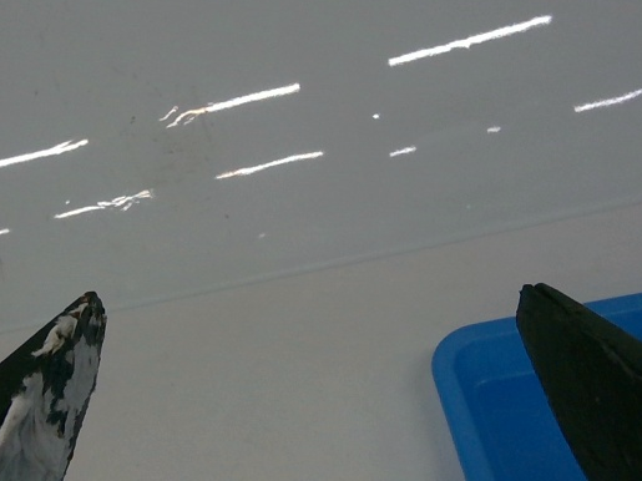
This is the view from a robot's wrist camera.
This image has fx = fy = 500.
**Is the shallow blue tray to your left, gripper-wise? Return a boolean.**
False

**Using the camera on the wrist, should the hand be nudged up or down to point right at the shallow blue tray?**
Down

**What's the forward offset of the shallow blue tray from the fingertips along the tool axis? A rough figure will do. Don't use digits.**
One hundred thirty-four millimetres

